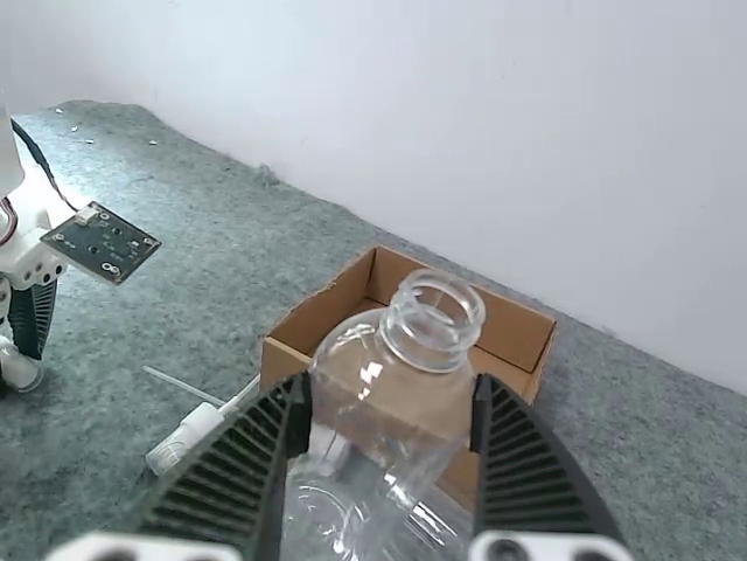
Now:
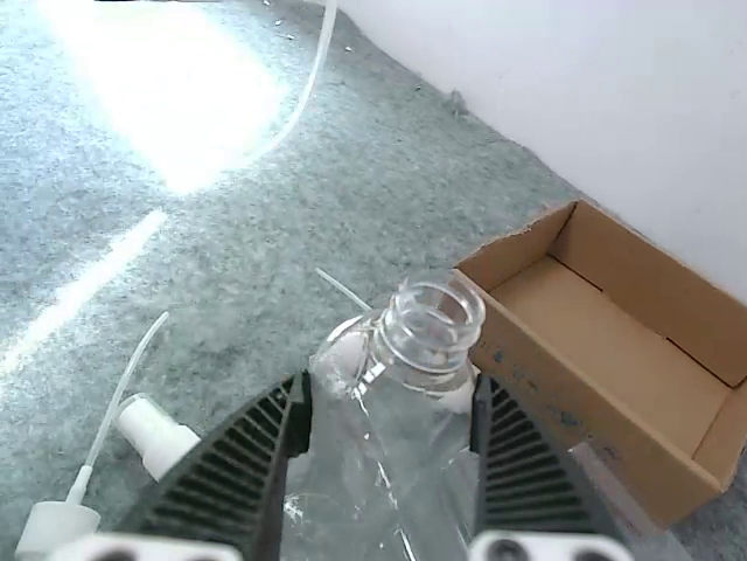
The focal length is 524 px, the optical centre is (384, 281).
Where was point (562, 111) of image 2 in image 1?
[356, 170]
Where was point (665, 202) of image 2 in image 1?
[455, 231]
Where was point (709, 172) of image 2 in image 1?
[477, 201]
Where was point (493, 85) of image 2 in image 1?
[294, 156]
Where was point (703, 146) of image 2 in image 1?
[467, 182]
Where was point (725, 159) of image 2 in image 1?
[485, 189]
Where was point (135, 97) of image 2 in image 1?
out of view
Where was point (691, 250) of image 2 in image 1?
[484, 265]
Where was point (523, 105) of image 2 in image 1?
[324, 169]
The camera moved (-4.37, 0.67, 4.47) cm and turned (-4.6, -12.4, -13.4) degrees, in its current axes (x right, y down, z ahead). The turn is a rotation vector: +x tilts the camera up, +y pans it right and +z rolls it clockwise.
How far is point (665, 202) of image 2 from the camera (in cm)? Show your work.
Match in image 1: (455, 231)
Lens distortion: small
Corrected for the turn = (455, 231) rotated by (4.6, 12.4, 13.4) degrees = (592, 217)
Parallax in x = 592 - 665 = -73 px
Pixels from centre = 592 - 384 = 208 px
Depth = (focal length * move right - pixels from centre * move ahead) / parallax = (524 * (-4.37) - 208 * 4.47) / (-73) = (-2289.88 - 929.76) / (-73) = -3219.64 / (-73) = 44.1 cm
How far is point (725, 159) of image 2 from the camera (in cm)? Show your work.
Match in image 1: (485, 189)
Lens distortion: small
Corrected for the turn = (485, 189) rotated by (4.6, 12.4, 13.4) degrees = (638, 179)
Parallax in x = 638 - 725 = -87 px
Pixels from centre = 638 - 384 = 254 px
Depth = (focal length * move right - pixels from centre * move ahead) / parallax = (524 * (-4.37) - 254 * 4.47) / (-87) = (-2289.88 - 1135.38) / (-87) = -3425.26 / (-87) = 39.4 cm
